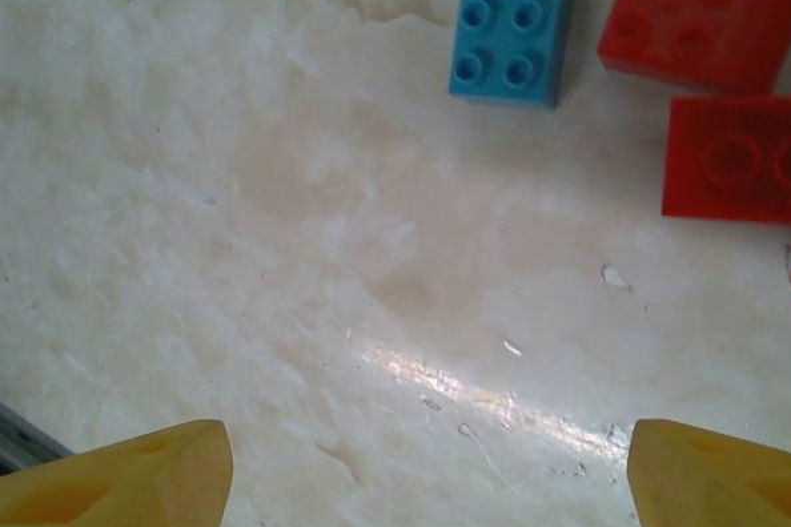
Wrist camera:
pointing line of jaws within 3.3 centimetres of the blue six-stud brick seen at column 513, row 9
No

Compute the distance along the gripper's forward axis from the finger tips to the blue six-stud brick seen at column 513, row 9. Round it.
10 centimetres from the fingertips.

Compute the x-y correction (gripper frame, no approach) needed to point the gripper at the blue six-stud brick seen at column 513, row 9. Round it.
Go 3 centimetres right and 7 centimetres up.

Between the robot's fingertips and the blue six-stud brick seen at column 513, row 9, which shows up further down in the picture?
The robot's fingertips are further down in the picture.

